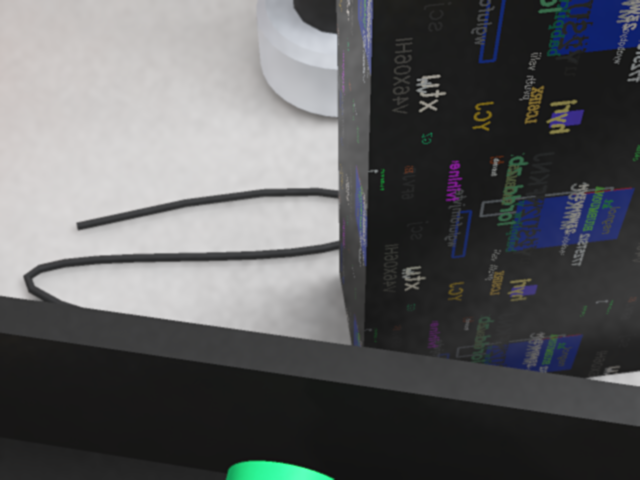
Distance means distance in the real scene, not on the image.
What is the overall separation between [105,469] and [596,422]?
161mm

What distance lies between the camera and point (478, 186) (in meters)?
0.260

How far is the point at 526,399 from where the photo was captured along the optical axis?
0.871 feet

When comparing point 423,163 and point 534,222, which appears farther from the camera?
point 534,222

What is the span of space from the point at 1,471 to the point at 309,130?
18.2 cm

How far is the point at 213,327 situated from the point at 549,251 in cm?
9.7

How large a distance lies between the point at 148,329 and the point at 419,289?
0.078 meters

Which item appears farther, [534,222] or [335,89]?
[335,89]

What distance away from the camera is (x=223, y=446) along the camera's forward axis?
1.035 feet

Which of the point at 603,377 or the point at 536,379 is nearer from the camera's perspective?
the point at 536,379

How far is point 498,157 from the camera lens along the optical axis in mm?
252

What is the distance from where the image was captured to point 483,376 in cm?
27.0

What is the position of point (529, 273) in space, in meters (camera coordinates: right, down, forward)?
(0.061, 0.010, 0.295)

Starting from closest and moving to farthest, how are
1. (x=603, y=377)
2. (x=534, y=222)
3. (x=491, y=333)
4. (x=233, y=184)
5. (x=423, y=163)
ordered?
(x=423, y=163)
(x=534, y=222)
(x=491, y=333)
(x=603, y=377)
(x=233, y=184)

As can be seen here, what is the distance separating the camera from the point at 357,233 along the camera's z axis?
0.295 m

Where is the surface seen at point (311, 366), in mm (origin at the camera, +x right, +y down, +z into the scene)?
(-2, 34, 273)

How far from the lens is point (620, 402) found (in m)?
0.265

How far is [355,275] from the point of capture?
31.6 cm

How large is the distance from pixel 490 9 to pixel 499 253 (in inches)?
3.54

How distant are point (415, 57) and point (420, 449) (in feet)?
0.404

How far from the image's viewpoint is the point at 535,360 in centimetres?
33.8

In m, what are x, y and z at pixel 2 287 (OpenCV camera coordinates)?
(-0.119, 0.018, 0.382)

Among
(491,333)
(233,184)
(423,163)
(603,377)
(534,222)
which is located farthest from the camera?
(233,184)
